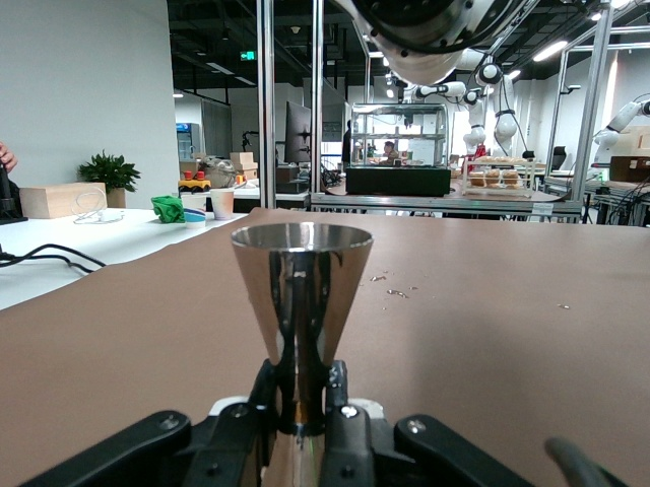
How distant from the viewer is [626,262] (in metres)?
0.722

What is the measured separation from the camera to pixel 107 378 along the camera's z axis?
1.080 ft

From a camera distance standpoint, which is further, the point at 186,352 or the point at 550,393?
the point at 186,352

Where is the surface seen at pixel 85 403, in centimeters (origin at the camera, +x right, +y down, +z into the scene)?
(-18.4, 11.8, 29.7)

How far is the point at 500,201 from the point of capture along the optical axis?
5.726 feet

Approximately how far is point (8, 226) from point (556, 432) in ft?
4.204

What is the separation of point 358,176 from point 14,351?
159.6cm

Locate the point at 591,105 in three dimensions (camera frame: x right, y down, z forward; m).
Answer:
(1.072, -0.582, 1.587)

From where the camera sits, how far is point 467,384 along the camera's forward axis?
330mm

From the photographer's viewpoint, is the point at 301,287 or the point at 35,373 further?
the point at 35,373

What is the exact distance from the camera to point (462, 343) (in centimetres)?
40.3

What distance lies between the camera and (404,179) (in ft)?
6.051

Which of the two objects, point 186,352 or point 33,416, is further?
point 186,352

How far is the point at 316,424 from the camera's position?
13.2 cm

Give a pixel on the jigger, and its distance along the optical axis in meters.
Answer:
(302, 289), 0.111 meters

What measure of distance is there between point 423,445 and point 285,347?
0.156ft

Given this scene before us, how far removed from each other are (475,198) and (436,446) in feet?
6.158

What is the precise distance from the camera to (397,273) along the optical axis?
0.641 meters
